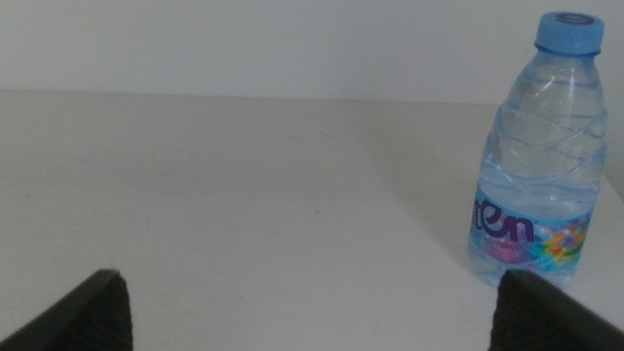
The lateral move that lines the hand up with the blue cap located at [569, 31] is 5.3 inches to the right.
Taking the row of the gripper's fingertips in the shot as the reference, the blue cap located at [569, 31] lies above it.
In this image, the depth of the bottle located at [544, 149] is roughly 12.8 inches.
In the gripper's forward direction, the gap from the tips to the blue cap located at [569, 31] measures 8.1 inches.
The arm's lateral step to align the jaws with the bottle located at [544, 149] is 5.2 inches to the right.
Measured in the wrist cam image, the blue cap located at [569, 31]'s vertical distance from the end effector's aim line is 0.7 inches up.
